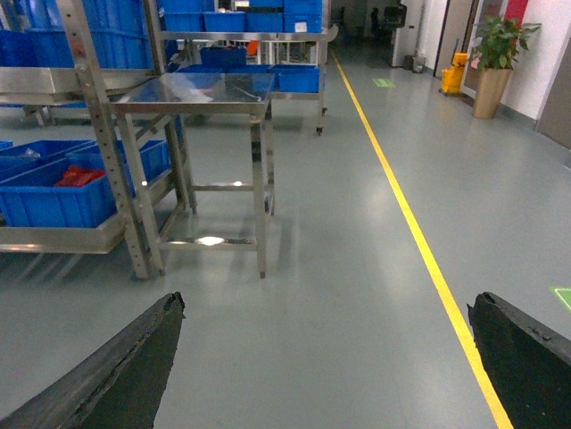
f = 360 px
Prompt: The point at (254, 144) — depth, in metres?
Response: 1.274 metres.

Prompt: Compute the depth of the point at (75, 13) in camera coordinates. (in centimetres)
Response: 104.4 centimetres.

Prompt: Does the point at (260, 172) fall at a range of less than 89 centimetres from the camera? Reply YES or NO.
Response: NO.

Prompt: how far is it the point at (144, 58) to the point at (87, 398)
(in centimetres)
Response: 193.9 centimetres.

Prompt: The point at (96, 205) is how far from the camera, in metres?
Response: 1.346 metres.

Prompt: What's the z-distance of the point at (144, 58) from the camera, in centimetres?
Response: 169.8 centimetres.

